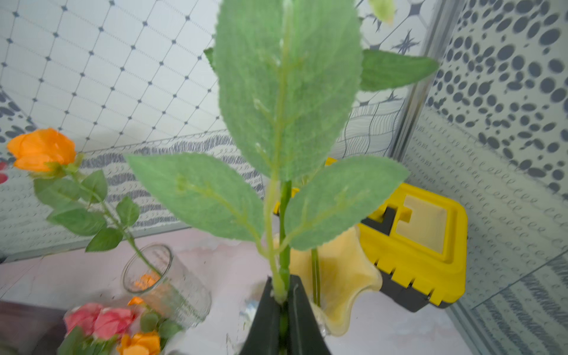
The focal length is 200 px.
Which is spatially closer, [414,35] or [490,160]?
[490,160]

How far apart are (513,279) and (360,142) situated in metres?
0.375

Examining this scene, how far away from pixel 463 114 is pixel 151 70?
1.959 feet

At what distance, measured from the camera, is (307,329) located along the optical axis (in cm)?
6.5

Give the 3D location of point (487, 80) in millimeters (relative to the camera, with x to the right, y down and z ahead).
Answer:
(350, -146, 337)

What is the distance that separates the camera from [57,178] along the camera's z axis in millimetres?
293

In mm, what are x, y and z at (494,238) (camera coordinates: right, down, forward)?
(389, 111, 363)

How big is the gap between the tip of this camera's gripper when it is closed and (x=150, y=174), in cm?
7.3

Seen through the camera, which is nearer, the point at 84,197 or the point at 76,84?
the point at 84,197

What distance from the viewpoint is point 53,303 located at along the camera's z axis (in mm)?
472

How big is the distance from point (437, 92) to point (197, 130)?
53.8 cm

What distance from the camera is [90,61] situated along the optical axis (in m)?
0.343

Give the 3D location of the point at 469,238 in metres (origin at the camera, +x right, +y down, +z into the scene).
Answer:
(0.390, 0.126, 0.411)

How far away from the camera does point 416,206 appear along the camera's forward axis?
37.4cm

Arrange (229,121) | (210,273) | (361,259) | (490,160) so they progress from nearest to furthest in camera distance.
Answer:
(229,121) → (361,259) → (490,160) → (210,273)

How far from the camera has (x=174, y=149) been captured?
46.9 cm

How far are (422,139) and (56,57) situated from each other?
0.757m

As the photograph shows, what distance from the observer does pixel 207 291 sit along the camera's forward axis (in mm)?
450

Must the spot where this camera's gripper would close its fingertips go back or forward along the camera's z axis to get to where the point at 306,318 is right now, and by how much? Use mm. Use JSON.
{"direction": "back", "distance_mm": 27}

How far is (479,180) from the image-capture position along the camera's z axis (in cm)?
37.3

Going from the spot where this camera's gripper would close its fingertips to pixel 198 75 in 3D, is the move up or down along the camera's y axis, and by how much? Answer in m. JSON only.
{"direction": "up", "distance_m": 0.226}

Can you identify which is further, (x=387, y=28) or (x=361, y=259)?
(x=387, y=28)

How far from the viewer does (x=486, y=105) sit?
34.3 cm

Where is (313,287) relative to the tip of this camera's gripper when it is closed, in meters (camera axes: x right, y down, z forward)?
(0.055, 0.132, 0.248)

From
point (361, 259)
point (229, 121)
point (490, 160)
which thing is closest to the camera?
point (229, 121)

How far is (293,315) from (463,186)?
0.501 meters

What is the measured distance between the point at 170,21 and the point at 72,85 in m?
0.216
